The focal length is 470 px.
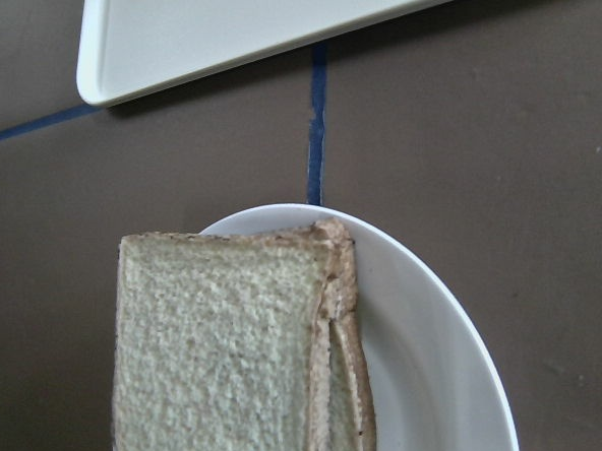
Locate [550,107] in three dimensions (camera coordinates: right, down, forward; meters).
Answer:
(0.103, -0.049, 0.195)

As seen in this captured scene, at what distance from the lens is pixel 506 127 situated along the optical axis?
0.202 metres

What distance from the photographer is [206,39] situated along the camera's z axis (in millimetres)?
308

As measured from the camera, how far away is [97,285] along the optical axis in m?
0.334

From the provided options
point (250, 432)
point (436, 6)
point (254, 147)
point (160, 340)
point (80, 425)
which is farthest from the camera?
point (80, 425)

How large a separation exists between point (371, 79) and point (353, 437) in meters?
0.168

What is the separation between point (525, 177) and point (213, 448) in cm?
16.5

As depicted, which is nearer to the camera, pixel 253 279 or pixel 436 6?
pixel 253 279

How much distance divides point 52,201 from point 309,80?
248 millimetres

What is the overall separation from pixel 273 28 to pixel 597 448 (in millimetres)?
256

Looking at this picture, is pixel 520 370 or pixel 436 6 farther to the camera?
pixel 436 6

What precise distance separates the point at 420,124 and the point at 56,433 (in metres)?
0.324

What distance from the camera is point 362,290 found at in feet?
0.654

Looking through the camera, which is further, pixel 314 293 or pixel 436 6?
pixel 436 6

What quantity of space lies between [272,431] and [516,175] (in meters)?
0.141

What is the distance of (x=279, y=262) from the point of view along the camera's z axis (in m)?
0.177

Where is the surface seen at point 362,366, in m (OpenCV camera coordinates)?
(0.025, 0.058, 0.194)

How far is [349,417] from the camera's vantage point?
186 mm

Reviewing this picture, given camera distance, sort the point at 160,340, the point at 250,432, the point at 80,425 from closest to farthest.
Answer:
1. the point at 250,432
2. the point at 160,340
3. the point at 80,425

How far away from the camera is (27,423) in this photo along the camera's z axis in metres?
0.354

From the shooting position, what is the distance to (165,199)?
1.015ft

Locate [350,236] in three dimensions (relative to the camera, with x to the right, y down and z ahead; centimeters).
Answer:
(2.1, 0.4, 19.6)

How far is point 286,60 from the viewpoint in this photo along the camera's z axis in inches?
10.73
